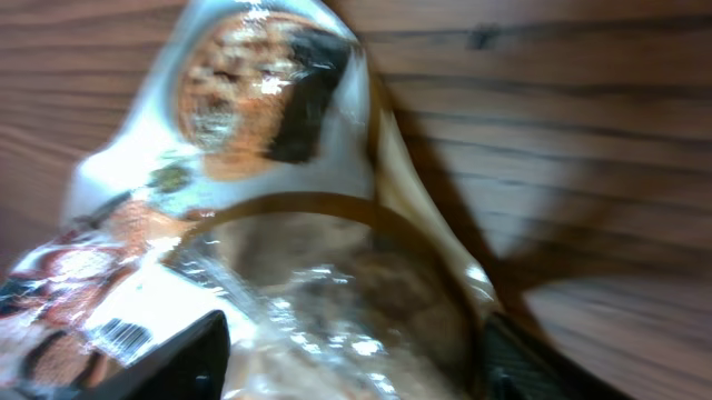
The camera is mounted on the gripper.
**Question:** Work out how far the spot at pixel <567, 327> is from the camera's viewpoint.
[A] 2.0 centimeters
[B] 9.8 centimeters
[C] 5.8 centimeters
[D] 3.4 centimeters
**Answer:** [B] 9.8 centimeters

**Question:** How far off is the spot at pixel <395, 92> from the spot at pixel <290, 313>?
[A] 5.6 centimeters
[B] 2.8 centimeters
**Answer:** [A] 5.6 centimeters

**Question:** Judging from the image, how far is the spot at pixel <567, 327> from the spot at pixel <157, 110>?
[A] 6.4 centimeters
[B] 56.5 centimeters
[C] 13.3 centimeters
[D] 27.4 centimeters
**Answer:** [C] 13.3 centimeters

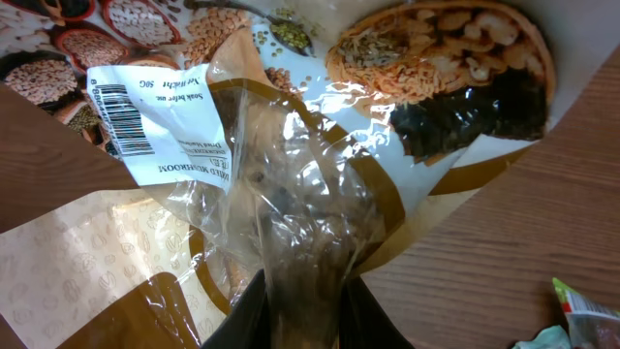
**Question:** Work out how far the spot at pixel <249, 317> is from the camera's viewpoint.
[A] 25.4 centimeters
[B] 13.0 centimeters
[C] 3.4 centimeters
[D] 6.6 centimeters
**Answer:** [D] 6.6 centimeters

**Question:** How far off is the spot at pixel <438, 277> from the spot at pixel <34, 133>?
[A] 112.6 centimeters
[B] 424.8 centimeters
[C] 58.0 centimeters
[D] 218.8 centimeters
**Answer:** [C] 58.0 centimeters

**Question:** Judging from the image, how far is the spot at pixel <584, 209> from the spot at pixel <249, 317>?
[A] 19.3 centimeters
[B] 42.7 centimeters
[C] 28.7 centimeters
[D] 13.0 centimeters
**Answer:** [B] 42.7 centimeters

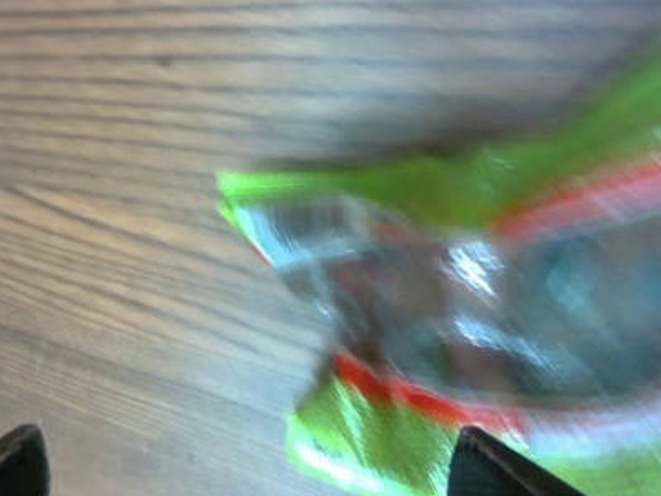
**Question:** Work out how far the spot at pixel <416, 117> is from the camera's viewpoint.
[A] 17.8 centimeters
[B] 28.5 centimeters
**Answer:** [A] 17.8 centimeters

**Question:** How far off is the spot at pixel <416, 117> from the spot at pixel <254, 393>?
[A] 12.6 centimeters
[B] 6.1 centimeters
**Answer:** [A] 12.6 centimeters

**Question:** Judging from the image, how far is the spot at pixel <75, 490> from the spot at pixel <314, 311>?
[A] 17.6 centimeters
[B] 26.8 centimeters
**Answer:** [A] 17.6 centimeters

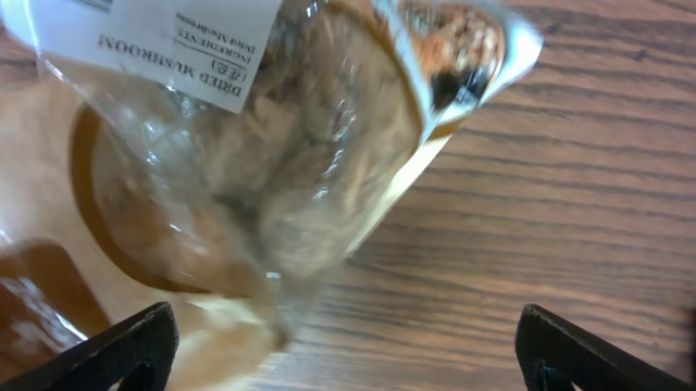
**Question:** Work out how far the spot at pixel <263, 347> is from the camera's viewpoint.
[A] 15.8 centimeters
[B] 29.2 centimeters
**Answer:** [A] 15.8 centimeters

**Question:** How far off is the spot at pixel <58, 152> from the spot at pixel <614, 264>?
[A] 14.1 centimeters
[B] 24.1 centimeters
**Answer:** [B] 24.1 centimeters

**Question:** Judging from the image, how far is the spot at pixel <290, 287> from the spot at pixel <263, 347>?
[A] 3.3 centimeters
[B] 15.0 centimeters
[C] 7.1 centimeters
[D] 1.6 centimeters
**Answer:** [A] 3.3 centimeters

